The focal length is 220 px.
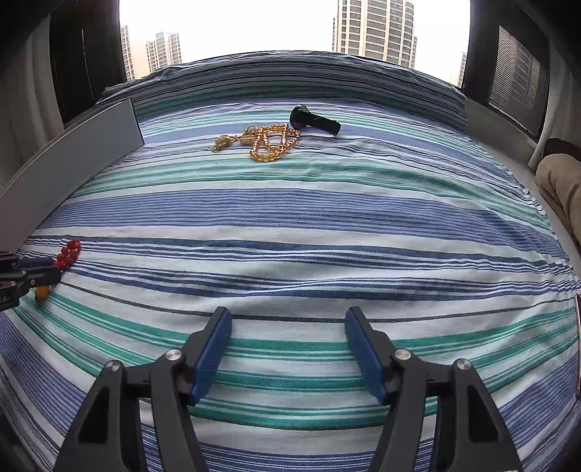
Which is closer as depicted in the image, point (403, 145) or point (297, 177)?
point (297, 177)

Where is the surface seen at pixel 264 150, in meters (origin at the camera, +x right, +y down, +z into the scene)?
(-0.029, -0.117, 0.250)

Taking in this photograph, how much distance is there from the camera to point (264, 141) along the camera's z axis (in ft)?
0.846

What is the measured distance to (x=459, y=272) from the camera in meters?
0.132

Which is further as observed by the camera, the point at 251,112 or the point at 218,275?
the point at 251,112

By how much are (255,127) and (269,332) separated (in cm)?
28.2

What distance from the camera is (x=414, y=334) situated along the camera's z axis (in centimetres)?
10.7

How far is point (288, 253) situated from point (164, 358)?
0.099m

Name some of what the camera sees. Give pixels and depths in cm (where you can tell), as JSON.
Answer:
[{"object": "beige cushion", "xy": [559, 182]}, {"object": "gold chain", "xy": [269, 142]}, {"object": "black cylinder", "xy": [316, 122], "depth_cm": 26.9}, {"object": "tall grey panel", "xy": [73, 171]}]

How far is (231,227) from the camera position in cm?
16.3

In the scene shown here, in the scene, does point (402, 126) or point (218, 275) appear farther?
point (402, 126)

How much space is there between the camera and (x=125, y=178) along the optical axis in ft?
0.761

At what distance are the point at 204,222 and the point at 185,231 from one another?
0.018 meters

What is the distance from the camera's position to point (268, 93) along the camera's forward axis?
0.459m

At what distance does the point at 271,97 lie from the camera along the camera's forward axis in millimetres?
452

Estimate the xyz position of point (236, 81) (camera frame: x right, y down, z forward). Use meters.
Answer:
(-0.131, -0.423, 0.437)

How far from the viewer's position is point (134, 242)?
0.155 meters

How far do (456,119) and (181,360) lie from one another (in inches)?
29.42
